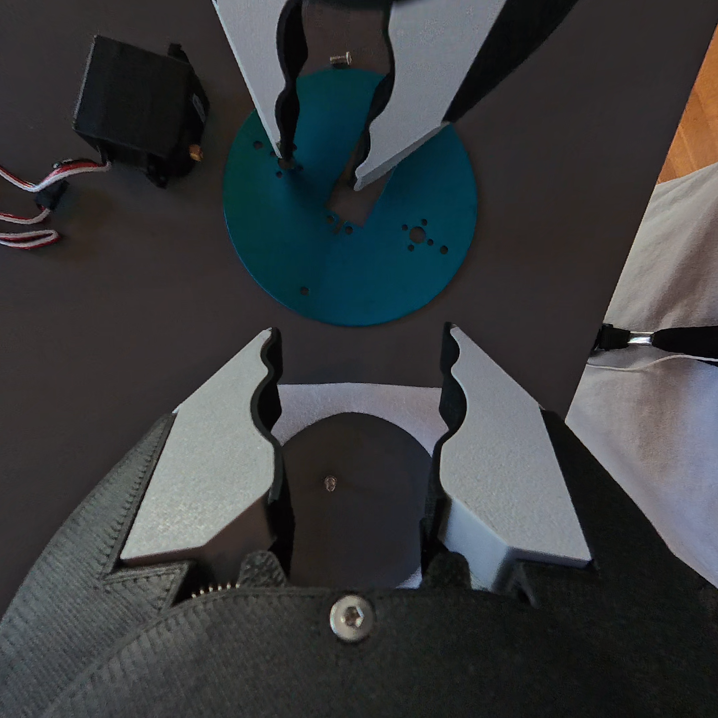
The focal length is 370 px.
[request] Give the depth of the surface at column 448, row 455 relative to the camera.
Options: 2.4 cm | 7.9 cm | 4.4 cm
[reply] 7.9 cm
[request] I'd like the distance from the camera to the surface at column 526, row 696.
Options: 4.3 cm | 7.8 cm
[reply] 4.3 cm
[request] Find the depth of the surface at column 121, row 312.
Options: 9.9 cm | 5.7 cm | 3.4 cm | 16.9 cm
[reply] 16.9 cm
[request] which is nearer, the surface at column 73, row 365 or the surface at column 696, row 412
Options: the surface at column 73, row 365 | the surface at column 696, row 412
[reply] the surface at column 73, row 365
